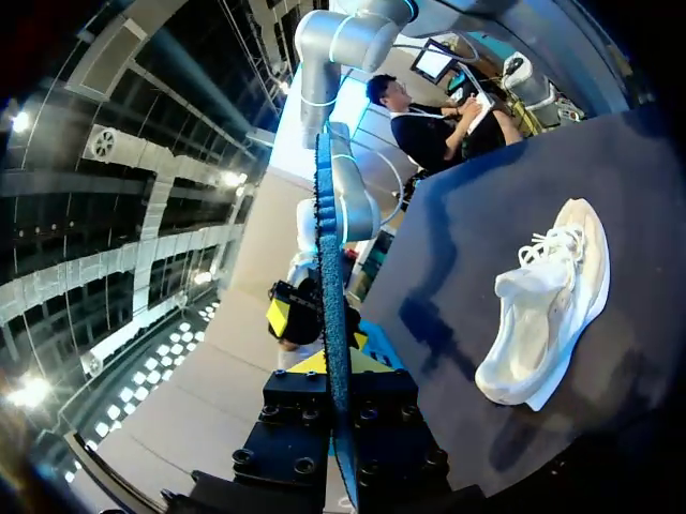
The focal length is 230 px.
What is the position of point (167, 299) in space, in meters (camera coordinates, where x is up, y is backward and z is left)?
(-1.030, -4.894, 4.809)

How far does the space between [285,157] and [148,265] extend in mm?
4302

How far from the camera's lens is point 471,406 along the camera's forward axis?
0.898 feet

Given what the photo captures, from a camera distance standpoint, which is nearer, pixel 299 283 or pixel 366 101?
pixel 299 283

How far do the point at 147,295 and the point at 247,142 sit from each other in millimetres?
4755

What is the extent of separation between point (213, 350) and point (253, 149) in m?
5.367

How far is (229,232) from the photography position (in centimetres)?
632.3

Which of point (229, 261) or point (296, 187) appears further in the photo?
point (229, 261)

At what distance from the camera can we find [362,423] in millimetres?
60

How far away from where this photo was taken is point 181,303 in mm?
5540

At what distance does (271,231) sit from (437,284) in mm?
2175

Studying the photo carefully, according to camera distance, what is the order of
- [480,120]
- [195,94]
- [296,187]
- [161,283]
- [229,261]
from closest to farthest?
[480,120], [296,187], [195,94], [161,283], [229,261]

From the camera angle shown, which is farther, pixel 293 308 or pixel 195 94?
pixel 195 94

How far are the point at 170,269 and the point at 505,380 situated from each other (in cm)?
645.6

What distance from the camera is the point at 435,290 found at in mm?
550

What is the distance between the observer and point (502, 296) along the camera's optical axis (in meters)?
0.203

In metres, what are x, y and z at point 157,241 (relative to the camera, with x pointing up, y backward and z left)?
(0.462, -3.800, 4.083)

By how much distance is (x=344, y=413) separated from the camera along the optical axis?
70mm

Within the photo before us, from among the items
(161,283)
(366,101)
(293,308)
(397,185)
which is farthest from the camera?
(161,283)

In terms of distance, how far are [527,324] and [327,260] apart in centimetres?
29.3

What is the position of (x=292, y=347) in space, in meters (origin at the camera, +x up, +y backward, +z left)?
(-0.640, -1.591, 0.366)

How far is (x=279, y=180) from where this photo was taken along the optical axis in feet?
7.246

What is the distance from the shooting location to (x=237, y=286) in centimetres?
271.3
